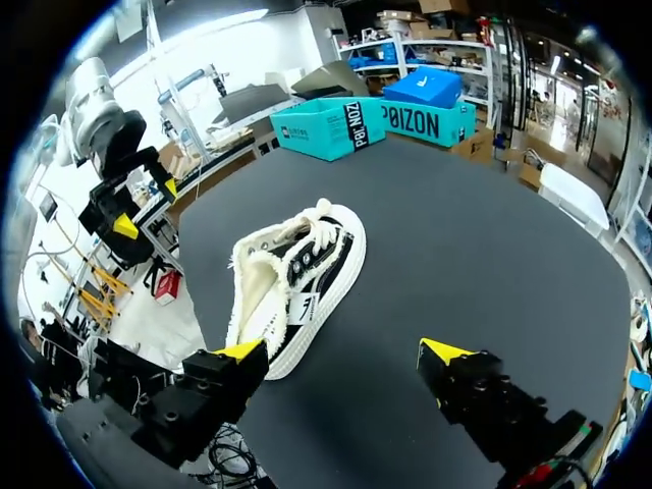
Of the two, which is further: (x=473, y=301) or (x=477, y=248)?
(x=477, y=248)

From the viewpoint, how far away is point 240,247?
0.713 ft

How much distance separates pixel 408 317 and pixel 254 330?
0.174 m

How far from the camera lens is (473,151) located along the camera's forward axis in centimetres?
110.5

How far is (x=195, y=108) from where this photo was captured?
182.5 cm

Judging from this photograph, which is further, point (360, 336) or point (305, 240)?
point (360, 336)

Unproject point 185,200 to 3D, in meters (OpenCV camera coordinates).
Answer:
(-1.050, -0.409, 1.148)

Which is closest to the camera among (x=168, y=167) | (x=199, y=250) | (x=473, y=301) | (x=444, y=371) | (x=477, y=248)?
(x=444, y=371)

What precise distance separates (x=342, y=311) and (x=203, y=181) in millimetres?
1398

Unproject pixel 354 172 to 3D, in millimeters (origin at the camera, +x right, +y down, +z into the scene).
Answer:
(34, -206, 476)

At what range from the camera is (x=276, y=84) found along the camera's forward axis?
2.373 meters

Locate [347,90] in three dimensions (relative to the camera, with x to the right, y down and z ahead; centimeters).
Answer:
(10.1, -204.9, 198.8)

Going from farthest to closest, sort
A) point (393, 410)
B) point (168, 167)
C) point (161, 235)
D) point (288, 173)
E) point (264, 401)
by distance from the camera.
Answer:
point (161, 235) → point (168, 167) → point (288, 173) → point (264, 401) → point (393, 410)

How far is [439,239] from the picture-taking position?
299mm

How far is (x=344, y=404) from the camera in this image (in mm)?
186

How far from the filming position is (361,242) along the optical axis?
0.267 m

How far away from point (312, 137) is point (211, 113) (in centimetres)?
282.9

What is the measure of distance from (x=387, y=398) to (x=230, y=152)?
4.886ft

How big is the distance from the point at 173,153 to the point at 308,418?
1.891 metres

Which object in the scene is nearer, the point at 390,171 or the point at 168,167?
the point at 390,171

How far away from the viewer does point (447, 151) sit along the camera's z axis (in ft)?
2.235

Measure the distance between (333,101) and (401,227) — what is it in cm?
62.1

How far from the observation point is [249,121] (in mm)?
2337
